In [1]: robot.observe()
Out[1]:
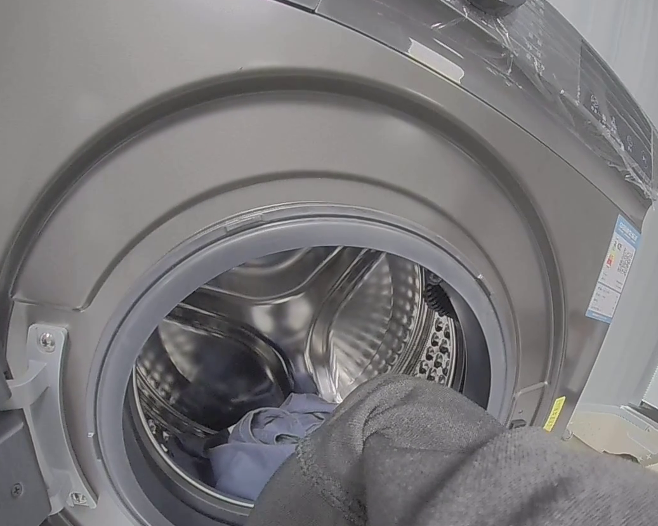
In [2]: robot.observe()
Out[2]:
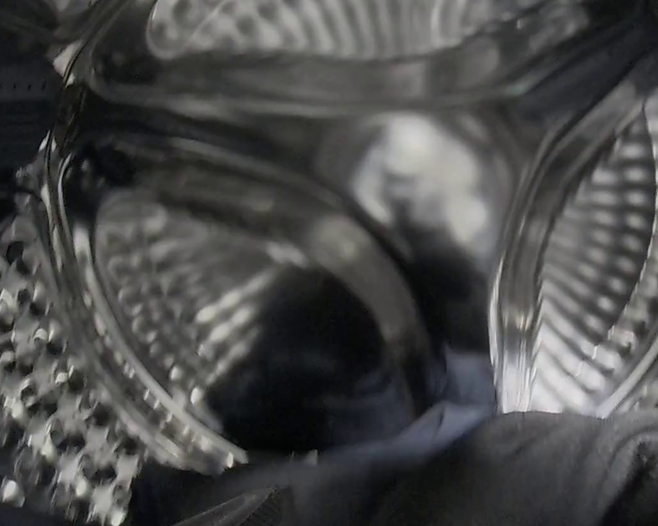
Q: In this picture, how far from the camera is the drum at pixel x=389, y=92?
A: 6.3 inches
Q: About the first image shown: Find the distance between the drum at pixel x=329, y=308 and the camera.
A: 19.6 inches
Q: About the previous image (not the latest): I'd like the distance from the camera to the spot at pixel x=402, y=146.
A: 7.6 inches
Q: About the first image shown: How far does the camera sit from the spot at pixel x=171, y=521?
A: 7.9 inches
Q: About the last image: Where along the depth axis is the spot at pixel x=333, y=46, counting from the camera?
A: 6.4 inches
